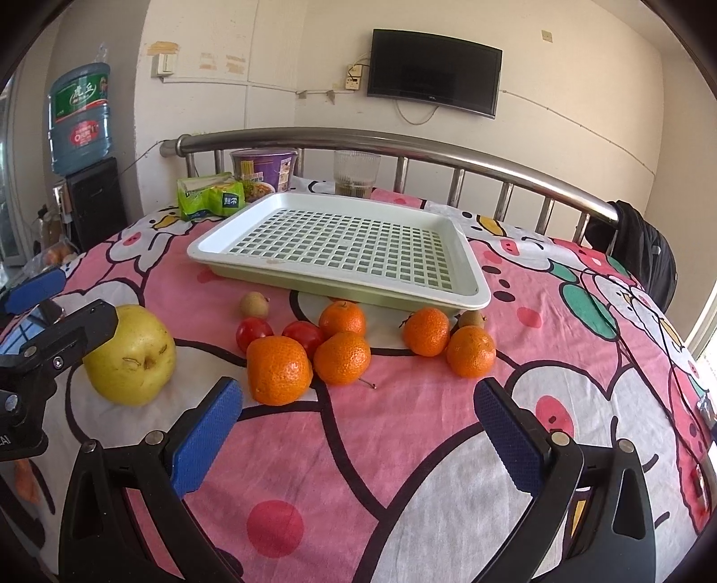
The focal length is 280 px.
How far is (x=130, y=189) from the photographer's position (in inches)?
26.17

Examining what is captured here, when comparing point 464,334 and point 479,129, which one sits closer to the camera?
point 464,334

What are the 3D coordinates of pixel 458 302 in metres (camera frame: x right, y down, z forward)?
(0.087, 0.002, 0.222)

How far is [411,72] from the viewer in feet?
3.74

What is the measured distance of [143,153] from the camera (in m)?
0.62

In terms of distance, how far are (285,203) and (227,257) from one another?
9.28 inches

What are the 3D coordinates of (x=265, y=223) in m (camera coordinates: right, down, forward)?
(-0.137, -0.115, 0.389)

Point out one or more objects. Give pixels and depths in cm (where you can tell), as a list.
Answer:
- pink cartoon bedsheet (403, 426): 16.5 cm
- metal bed rail (359, 137): 59.6 cm
- glass (356, 173)
- purple noodle cup (265, 168): 42.4 cm
- white slotted tray (471, 287): 26.0 cm
- green snack bag (211, 197): 38.6 cm

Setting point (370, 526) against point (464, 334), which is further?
point (464, 334)

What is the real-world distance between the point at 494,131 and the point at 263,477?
1.80m

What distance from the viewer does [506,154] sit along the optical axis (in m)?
1.32

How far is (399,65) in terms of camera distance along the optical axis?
1125mm

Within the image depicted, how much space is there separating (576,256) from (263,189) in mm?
676

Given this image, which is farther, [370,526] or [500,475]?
[500,475]

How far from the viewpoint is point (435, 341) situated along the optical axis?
0.20 m

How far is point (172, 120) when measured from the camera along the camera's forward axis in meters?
0.68

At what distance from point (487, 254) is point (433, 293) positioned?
240 mm

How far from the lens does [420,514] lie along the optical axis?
0.379 ft
